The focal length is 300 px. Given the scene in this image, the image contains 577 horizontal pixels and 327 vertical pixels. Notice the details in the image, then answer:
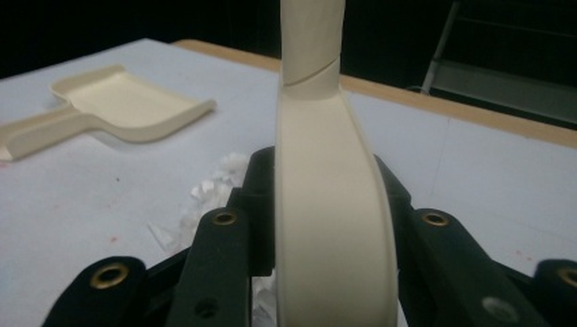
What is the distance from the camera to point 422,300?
64 millimetres

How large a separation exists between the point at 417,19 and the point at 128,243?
64.07 inches

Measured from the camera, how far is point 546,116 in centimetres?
135.8

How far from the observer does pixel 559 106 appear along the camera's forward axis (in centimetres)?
131.7

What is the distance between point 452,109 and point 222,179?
336 millimetres

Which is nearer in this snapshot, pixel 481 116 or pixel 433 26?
pixel 481 116

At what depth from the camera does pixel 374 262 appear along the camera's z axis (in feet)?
0.22

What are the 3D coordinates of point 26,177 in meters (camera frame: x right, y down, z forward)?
(-0.210, 0.012, 0.236)

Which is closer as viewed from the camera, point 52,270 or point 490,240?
point 52,270

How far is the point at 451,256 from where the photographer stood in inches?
2.34

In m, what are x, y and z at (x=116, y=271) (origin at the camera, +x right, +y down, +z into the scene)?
(-0.035, 0.022, 0.061)

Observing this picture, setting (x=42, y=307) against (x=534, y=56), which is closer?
(x=42, y=307)

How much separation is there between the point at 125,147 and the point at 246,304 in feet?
0.89

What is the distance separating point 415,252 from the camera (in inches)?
2.61

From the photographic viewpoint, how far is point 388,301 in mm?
64

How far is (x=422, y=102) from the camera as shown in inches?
16.35

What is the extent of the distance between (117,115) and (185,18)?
1063mm
